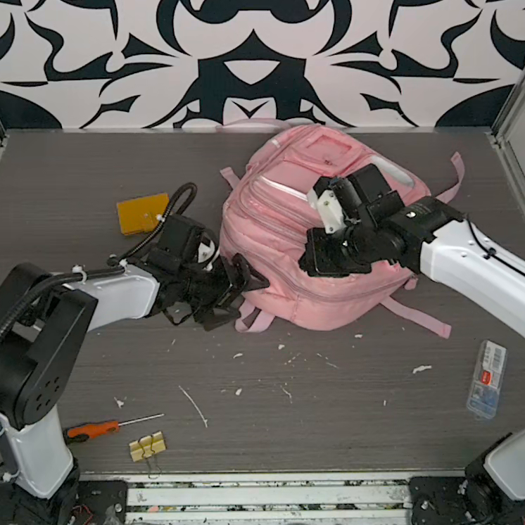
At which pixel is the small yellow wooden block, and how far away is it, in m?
(142, 448), 0.786 m
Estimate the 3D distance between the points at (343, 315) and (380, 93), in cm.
56.9
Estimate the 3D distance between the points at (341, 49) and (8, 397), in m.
0.929
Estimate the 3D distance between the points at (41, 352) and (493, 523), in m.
0.604
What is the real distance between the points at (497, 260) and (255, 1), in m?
0.699
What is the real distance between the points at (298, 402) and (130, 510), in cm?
29.3
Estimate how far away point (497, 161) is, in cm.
123.4
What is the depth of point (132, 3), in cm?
104.2
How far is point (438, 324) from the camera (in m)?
0.933
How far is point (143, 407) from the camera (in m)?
0.849
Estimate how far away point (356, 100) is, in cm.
123.1
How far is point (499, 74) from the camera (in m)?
1.169
